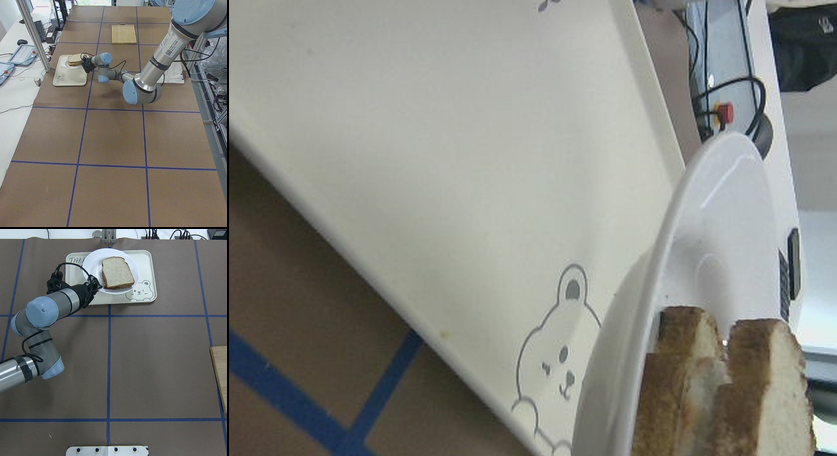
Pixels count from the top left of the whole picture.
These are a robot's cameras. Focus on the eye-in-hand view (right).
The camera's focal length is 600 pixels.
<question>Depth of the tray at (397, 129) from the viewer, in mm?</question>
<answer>229</answer>
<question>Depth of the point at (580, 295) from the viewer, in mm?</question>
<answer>329</answer>
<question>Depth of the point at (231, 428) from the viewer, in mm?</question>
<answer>180</answer>
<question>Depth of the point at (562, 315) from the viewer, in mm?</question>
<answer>314</answer>
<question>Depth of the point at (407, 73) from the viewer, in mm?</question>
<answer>234</answer>
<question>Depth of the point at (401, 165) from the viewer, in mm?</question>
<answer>230</answer>
